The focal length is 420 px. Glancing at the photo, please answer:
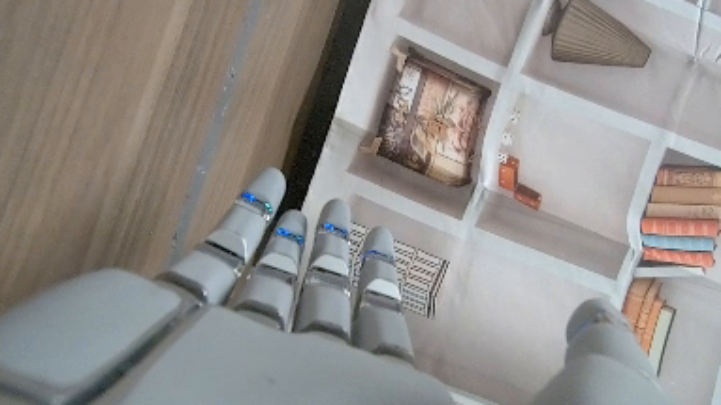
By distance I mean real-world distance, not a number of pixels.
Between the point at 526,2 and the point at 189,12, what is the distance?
42.6cm

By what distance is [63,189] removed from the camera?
0.175 metres

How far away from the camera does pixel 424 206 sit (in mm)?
484

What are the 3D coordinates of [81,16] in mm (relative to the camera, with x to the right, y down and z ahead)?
(-95, -59, 161)

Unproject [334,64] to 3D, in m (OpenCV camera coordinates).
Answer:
(-0.028, -0.150, 0.519)

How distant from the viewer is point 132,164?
0.214 m

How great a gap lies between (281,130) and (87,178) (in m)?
0.274

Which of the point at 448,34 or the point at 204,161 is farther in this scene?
the point at 448,34

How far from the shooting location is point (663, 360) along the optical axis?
46.2 centimetres

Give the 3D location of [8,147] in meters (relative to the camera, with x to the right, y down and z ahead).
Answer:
(-0.111, -0.015, 0.148)

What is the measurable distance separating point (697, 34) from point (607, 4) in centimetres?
12.2

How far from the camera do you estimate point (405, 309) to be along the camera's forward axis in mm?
470

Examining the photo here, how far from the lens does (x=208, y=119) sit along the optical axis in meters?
0.280

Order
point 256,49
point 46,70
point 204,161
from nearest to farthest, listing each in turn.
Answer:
point 46,70
point 204,161
point 256,49

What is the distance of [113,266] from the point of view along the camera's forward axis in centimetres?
22.5

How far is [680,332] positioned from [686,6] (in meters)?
0.376

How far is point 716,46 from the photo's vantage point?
498mm

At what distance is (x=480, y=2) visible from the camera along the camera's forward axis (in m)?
0.513

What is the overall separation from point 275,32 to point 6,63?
0.759 ft

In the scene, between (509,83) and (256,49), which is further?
(509,83)

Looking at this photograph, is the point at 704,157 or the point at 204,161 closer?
the point at 204,161

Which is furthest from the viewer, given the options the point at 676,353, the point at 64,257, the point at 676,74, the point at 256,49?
the point at 676,74

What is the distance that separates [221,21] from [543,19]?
0.407m
